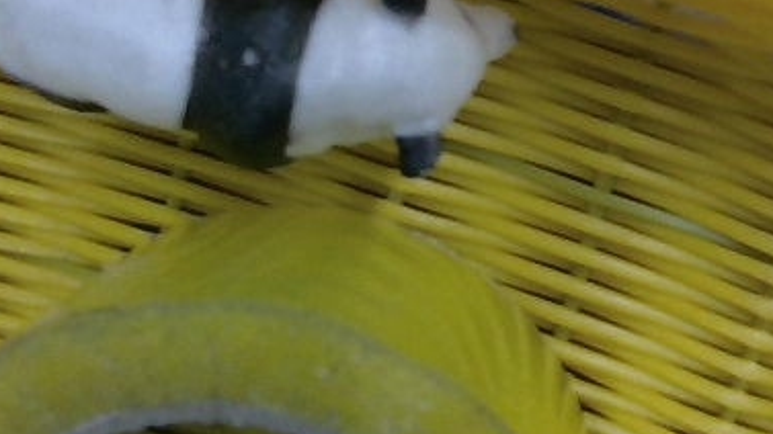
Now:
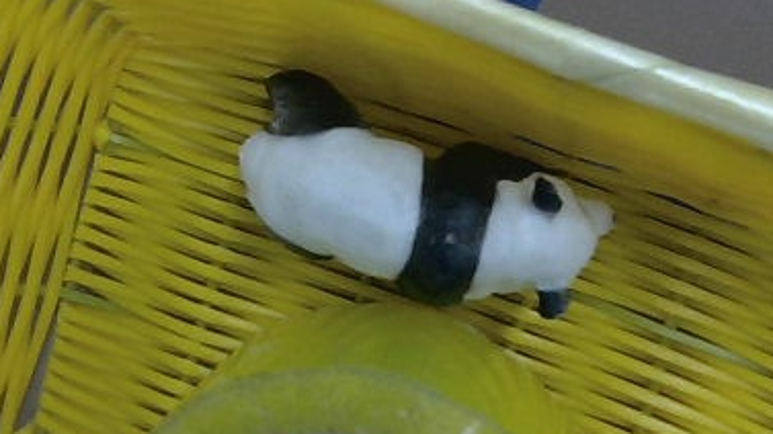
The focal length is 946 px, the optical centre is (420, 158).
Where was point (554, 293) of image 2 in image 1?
[420, 140]
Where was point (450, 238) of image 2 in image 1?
[248, 57]
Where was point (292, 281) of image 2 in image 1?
[80, 151]
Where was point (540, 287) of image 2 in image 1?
[399, 132]
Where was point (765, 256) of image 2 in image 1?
[732, 85]
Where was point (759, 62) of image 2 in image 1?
out of view
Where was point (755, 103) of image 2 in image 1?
out of view
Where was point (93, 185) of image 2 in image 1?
out of view
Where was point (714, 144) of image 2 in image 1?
out of view
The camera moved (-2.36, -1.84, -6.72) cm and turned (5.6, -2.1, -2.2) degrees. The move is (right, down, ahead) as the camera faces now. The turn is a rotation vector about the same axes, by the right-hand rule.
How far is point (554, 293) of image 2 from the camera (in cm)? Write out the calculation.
In image 1: (420, 140)
Lens distortion: small
Corrected for the turn = (420, 140) rotated by (-5.6, 2.1, 2.2) degrees = (454, 233)
Disparity in x = 454 - 554 = -100 px
Pixels from centre = 454 - 420 = 34 px
Depth = (focal length × move right - pixels from centre × move ahead) / disparity = (946 × (-2.36) - 34 × (-6.72)) / (-100) = (-2232.56 - (-228.48)) / (-100) = -2004.08 / (-100) = 20.0 cm
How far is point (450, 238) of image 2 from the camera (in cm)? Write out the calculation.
In image 1: (248, 57)
Lens distortion: small
Corrected for the turn = (248, 57) rotated by (-5.6, 2.1, 2.2) degrees = (287, 144)
Disparity in x = 287 - 450 = -163 px
Pixels from centre = 287 - 420 = -133 px
Depth = (focal length × move right - pixels from centre × move ahead) / disparity = (946 × (-2.36) - (-133) × (-6.72)) / (-163) = (-2232.56 - 893.76) / (-163) = -3126.32 / (-163) = 19.2 cm
